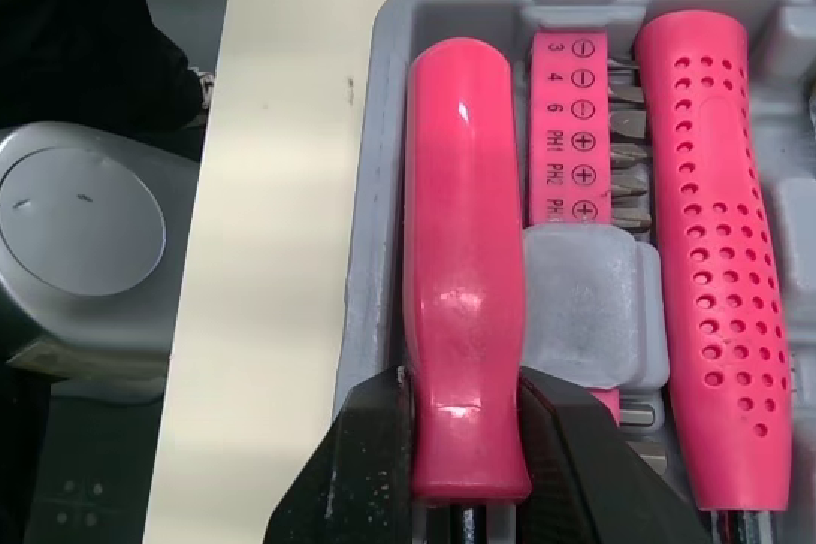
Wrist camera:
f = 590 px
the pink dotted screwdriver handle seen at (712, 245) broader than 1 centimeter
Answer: Yes.
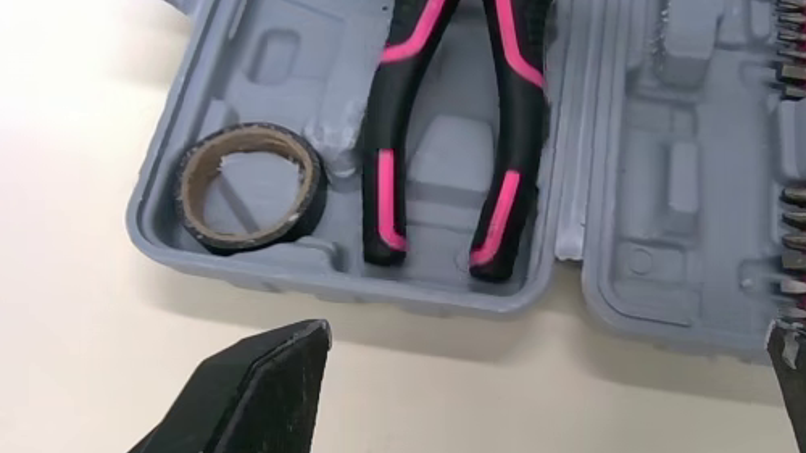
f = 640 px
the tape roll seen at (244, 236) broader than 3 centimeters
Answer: Yes.
